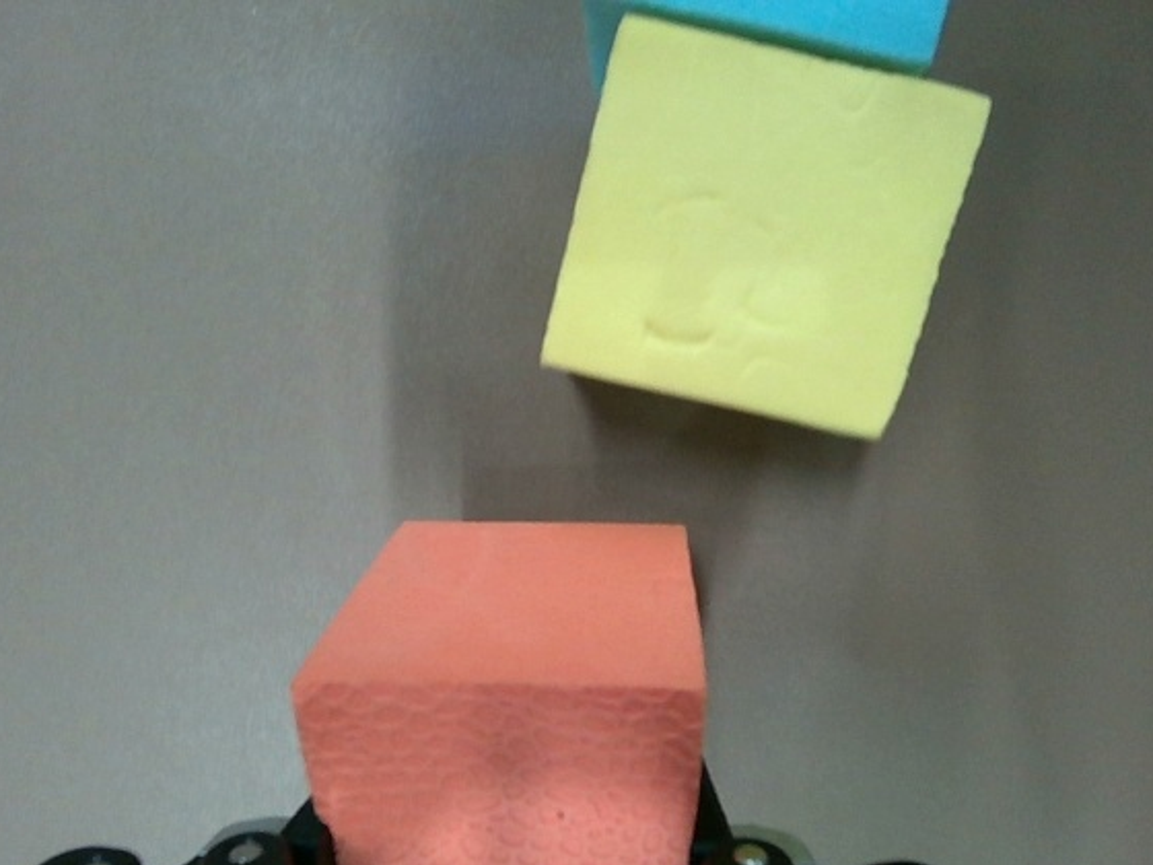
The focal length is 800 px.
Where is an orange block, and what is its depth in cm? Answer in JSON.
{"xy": [501, 690], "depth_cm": 11.1}
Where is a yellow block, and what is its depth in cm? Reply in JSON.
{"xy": [771, 194], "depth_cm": 13.2}
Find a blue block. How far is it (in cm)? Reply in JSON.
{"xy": [871, 31], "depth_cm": 12.7}
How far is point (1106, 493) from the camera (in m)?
0.21
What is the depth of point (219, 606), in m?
0.20
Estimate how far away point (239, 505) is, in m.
0.20
